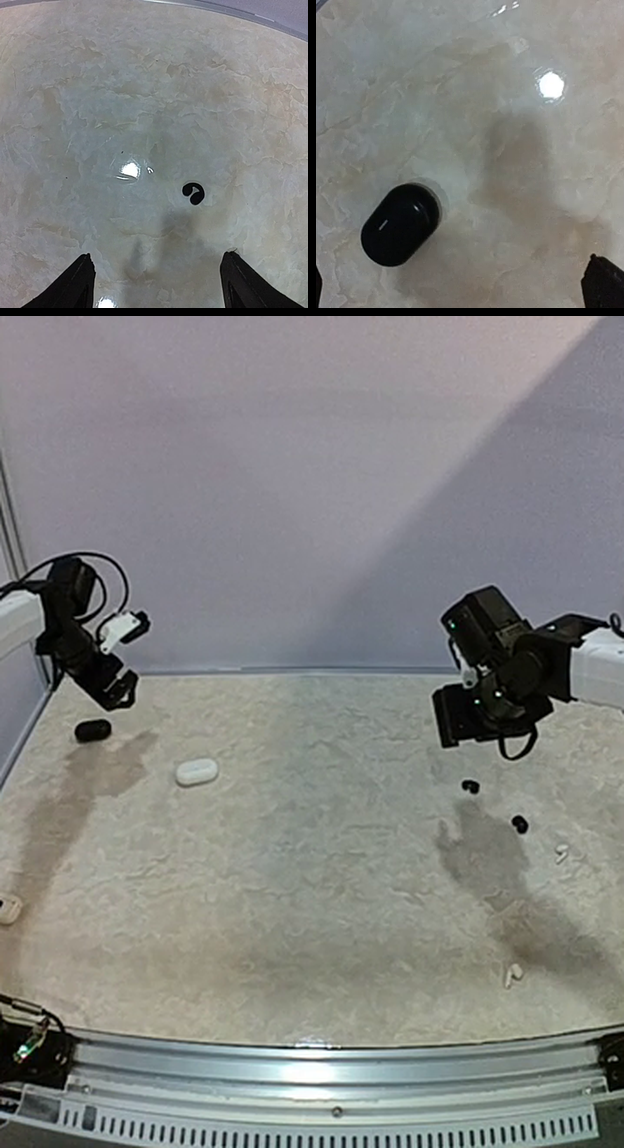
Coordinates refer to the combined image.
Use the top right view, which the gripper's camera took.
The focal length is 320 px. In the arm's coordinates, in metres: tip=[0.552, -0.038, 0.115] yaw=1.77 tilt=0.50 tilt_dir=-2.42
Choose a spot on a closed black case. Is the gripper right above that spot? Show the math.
Closed black case: at (399, 223)
Spot straight below the gripper: (496, 195)
Offset right in the picture: about -0.061 m
Offset up in the picture: about -0.019 m
Picture right, in the arm's axes = (cos(yaw), sin(yaw)) = (cos(1.77), sin(1.77)) = (-0.198, 0.980)
Picture up, in the arm's axes = (-sin(yaw), cos(yaw)) = (-0.980, -0.198)
Move = offset right * picture right + offset up * picture up = -0.061 * (-0.198, 0.980) + (-0.019) * (-0.980, -0.198) = (0.031, -0.056) m
Goal = tip + move = (0.552, -0.038) + (0.031, -0.056) = (0.583, -0.094) m
Length of the move = sqrt(0.031^2 + (-0.056)^2) = 0.064 m
Lined up (within 0.02 m)? 0.064 >= 0.02, so no
